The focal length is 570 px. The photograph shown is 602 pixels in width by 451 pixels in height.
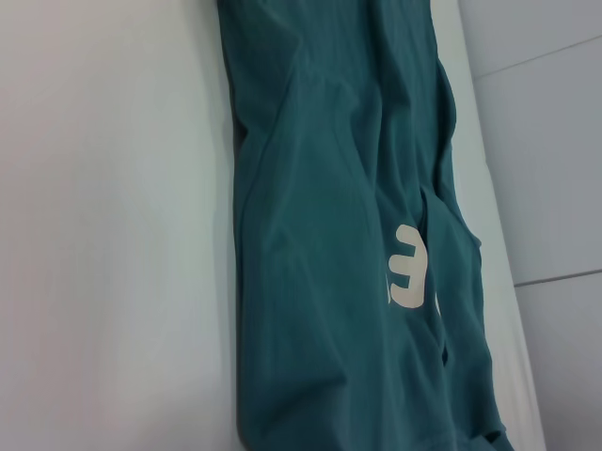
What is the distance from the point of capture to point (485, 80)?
1027mm

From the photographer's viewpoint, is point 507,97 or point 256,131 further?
point 507,97

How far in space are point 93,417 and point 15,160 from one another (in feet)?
0.222

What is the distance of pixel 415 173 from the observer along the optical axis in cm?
41.5

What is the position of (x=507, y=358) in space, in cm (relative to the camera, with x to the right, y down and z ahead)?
(25.7, 15.6, 69.8)

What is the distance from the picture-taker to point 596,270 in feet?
2.842

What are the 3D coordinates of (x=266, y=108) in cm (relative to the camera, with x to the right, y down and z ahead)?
(-1.1, -4.9, 23.0)

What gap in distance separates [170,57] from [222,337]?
104 mm

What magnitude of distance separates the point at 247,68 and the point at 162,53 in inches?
1.55

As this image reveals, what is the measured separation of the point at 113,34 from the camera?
0.188 meters

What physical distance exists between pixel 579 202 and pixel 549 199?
0.043 meters

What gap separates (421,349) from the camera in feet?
1.137

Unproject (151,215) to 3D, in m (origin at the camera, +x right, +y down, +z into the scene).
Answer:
(-0.046, -0.005, 0.183)

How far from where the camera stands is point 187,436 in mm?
176

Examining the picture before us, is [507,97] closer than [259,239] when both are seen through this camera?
No

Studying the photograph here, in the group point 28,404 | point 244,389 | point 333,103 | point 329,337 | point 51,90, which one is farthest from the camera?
point 333,103

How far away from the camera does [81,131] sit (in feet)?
0.542

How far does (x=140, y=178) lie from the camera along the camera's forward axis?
183 millimetres

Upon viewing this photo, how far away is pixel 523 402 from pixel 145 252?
0.673 meters

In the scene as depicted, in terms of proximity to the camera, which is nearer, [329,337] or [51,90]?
[51,90]

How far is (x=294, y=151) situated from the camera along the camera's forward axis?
0.756 ft

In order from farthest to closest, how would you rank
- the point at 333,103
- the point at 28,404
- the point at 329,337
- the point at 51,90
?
the point at 333,103 → the point at 329,337 → the point at 51,90 → the point at 28,404

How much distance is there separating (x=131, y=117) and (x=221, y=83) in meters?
0.065
